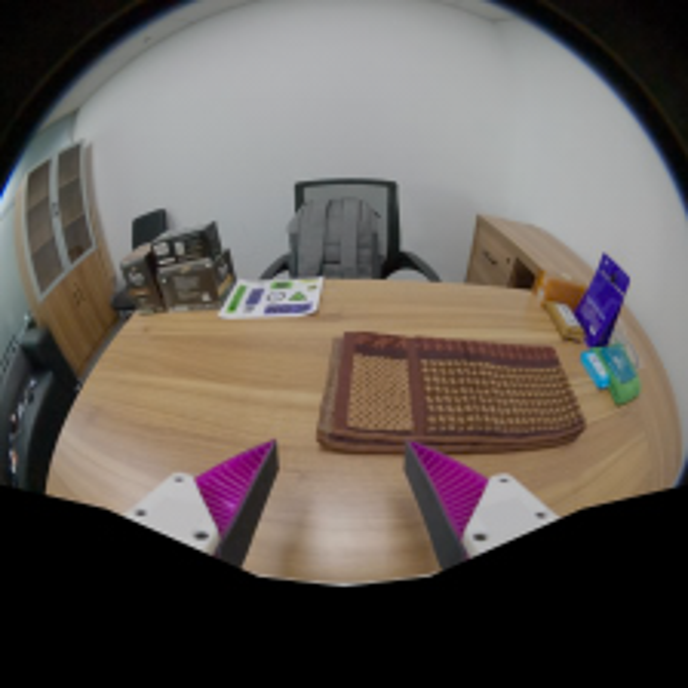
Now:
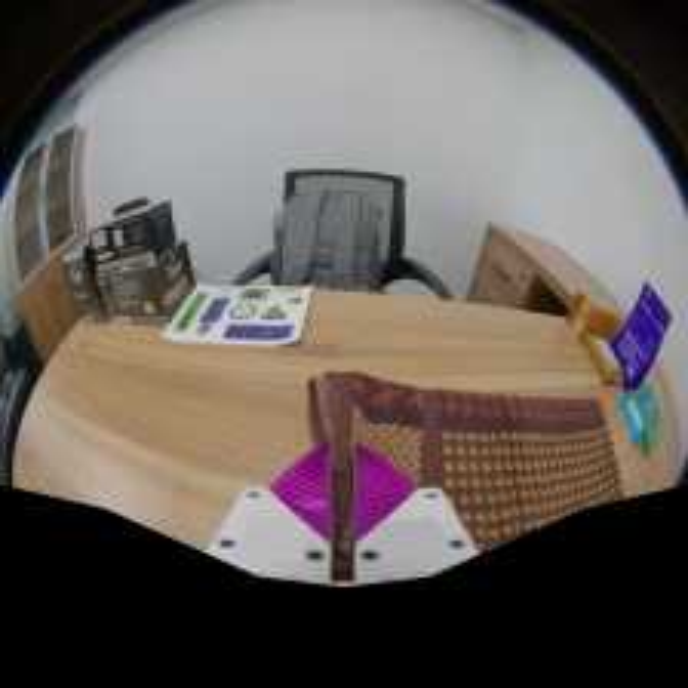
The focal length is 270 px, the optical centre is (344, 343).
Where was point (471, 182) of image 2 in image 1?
[463, 177]
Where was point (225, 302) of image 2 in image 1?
[262, 291]
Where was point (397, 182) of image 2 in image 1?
[391, 186]
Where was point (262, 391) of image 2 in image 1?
[295, 342]
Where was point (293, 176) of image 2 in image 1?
[301, 187]
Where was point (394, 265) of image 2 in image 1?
[393, 259]
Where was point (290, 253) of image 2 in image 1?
[304, 253]
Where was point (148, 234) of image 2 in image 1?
[205, 245]
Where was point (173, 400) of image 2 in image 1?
[234, 353]
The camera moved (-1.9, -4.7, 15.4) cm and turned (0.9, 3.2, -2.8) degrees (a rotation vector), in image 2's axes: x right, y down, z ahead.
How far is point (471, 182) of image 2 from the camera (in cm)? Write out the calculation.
Match in image 1: (463, 177)
Lens distortion: too large to triangulate
Depth by eye ≈ 119.6 cm
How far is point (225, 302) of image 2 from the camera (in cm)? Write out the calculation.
Match in image 1: (262, 291)
Lens distortion: too large to triangulate
Depth by eye ≈ 37.1 cm
